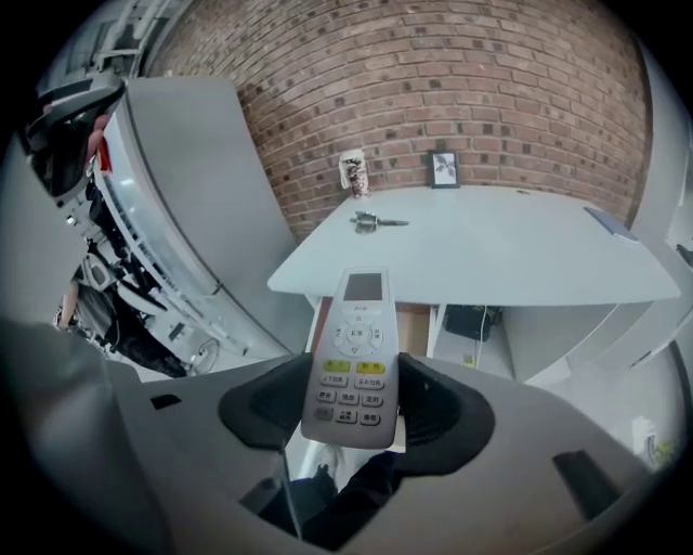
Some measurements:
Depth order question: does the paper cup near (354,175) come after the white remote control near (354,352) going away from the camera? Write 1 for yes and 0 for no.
1

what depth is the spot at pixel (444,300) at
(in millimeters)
190 mm

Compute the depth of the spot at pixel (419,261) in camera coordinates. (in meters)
0.256 m

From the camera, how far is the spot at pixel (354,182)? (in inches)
22.3 in

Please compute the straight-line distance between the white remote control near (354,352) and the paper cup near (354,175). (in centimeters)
61.0 cm

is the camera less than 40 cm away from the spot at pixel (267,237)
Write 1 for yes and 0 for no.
0

